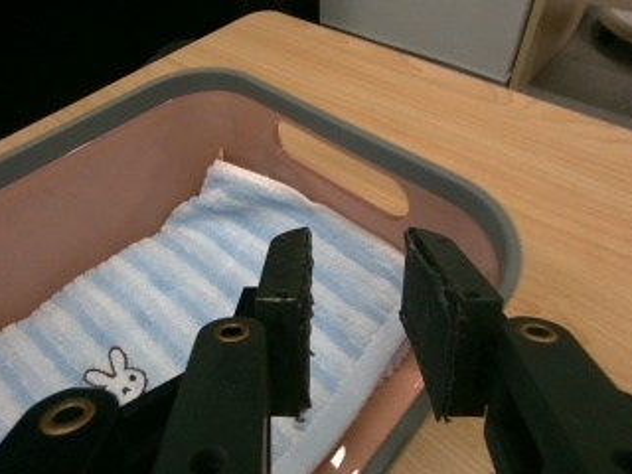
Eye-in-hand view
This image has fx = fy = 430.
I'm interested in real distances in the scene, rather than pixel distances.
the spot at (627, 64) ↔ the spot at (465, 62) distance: 58.3 centimetres
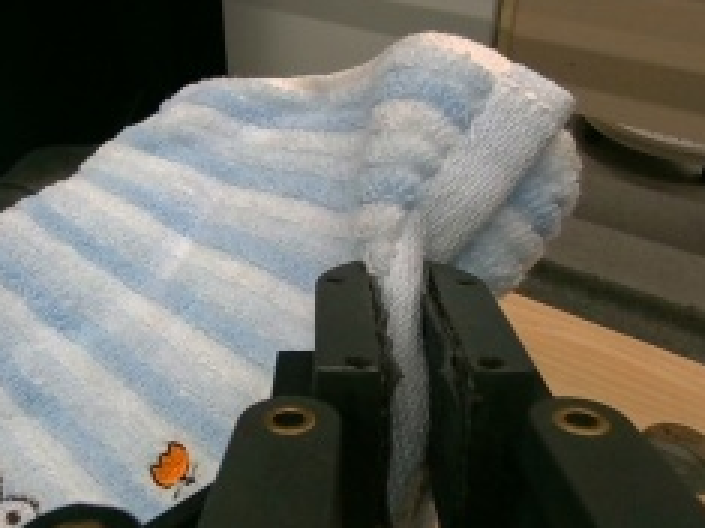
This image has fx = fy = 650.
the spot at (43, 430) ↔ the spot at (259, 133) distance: 10.3 centimetres
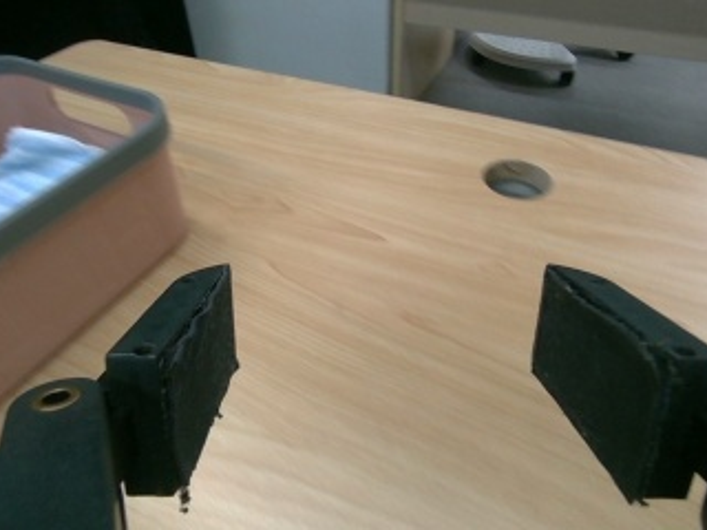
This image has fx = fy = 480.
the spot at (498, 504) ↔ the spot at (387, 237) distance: 17.0 centimetres
